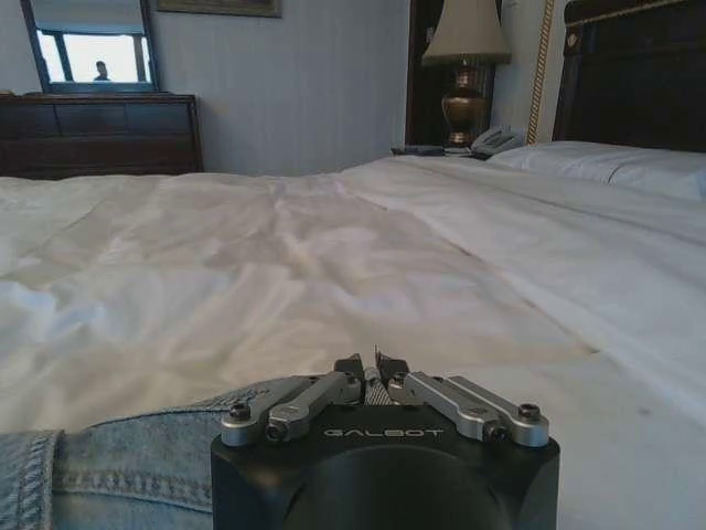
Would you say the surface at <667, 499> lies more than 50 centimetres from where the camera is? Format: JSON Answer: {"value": false}
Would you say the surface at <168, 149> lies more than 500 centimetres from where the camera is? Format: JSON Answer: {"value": false}
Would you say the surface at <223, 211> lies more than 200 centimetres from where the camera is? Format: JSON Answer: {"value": false}
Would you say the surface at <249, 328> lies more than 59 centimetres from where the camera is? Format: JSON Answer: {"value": false}
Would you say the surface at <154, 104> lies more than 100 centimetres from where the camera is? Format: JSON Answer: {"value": true}
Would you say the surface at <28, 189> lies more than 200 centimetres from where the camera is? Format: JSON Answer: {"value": false}
